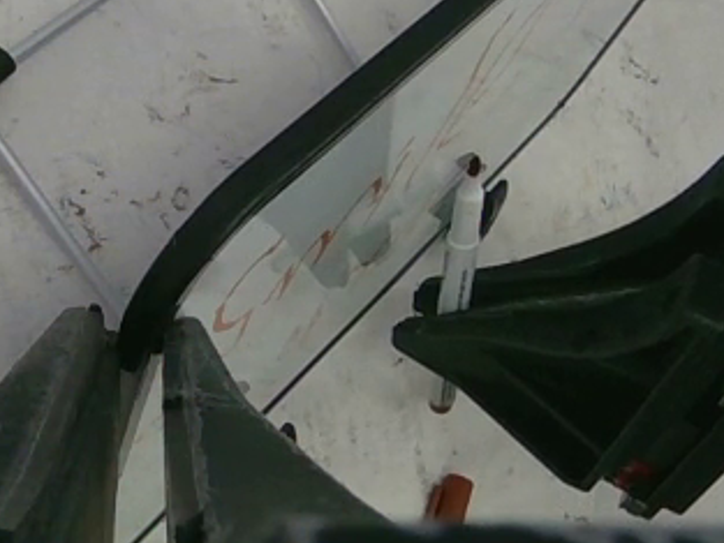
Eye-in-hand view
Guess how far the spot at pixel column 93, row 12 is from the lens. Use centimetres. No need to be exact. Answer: It's about 34cm away.
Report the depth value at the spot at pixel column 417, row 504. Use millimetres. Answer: 409mm from the camera.
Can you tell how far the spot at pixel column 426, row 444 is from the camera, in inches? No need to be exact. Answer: Looks like 16in.
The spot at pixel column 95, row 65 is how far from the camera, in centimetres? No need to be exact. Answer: About 34cm from the camera.
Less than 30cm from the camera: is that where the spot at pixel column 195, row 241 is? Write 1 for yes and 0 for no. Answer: 1
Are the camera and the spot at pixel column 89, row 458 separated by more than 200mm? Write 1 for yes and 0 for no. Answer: 0
